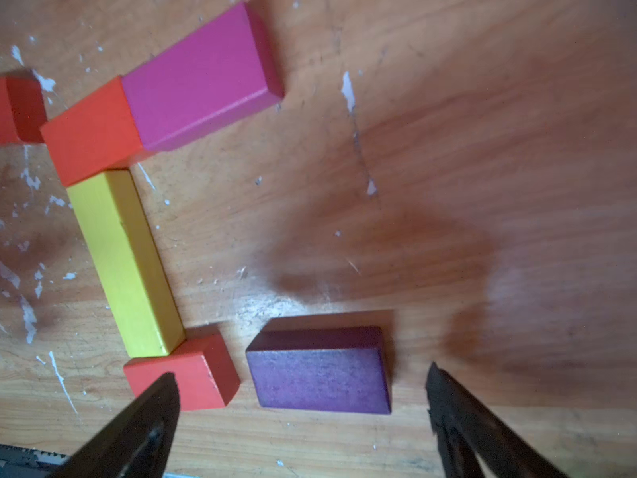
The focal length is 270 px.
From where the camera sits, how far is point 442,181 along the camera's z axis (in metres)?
0.097

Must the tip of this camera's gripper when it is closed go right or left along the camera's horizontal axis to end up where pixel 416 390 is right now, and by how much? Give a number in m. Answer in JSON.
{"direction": "right", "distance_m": 0.046}

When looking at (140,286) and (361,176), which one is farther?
(140,286)

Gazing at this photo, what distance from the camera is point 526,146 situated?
0.290 feet

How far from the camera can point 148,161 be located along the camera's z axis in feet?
0.417

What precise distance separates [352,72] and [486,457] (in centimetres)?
11.3

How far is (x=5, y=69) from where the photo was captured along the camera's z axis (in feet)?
0.451

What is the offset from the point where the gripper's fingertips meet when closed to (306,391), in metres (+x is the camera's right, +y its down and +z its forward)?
(-0.001, 0.011, 0.019)

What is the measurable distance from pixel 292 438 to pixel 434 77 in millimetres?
166

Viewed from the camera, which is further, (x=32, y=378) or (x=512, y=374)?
(x=32, y=378)

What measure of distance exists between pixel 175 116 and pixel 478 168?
11.2cm

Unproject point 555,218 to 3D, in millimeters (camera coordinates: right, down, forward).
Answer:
(77, -6, 91)

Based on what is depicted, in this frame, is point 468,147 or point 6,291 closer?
point 468,147

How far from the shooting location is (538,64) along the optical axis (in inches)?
3.27

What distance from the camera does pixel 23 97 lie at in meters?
0.127

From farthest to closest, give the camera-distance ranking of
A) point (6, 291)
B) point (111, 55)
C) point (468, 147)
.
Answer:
point (6, 291), point (111, 55), point (468, 147)

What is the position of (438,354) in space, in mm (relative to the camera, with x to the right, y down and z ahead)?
(48, 43, 112)

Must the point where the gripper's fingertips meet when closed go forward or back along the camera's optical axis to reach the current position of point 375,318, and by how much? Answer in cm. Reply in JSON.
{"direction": "forward", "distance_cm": 1.9}

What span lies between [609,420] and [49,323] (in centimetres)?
30.3

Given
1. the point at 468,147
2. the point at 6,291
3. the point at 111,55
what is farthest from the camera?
the point at 6,291

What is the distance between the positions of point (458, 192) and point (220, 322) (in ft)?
0.401

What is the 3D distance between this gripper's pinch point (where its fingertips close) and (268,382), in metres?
0.031

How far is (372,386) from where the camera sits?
0.348ft

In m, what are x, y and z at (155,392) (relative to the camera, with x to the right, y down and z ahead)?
(-0.050, 0.044, 0.080)

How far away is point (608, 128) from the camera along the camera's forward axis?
83mm

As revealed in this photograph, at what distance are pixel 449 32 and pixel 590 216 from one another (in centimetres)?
7.0

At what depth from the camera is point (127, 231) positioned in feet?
0.409
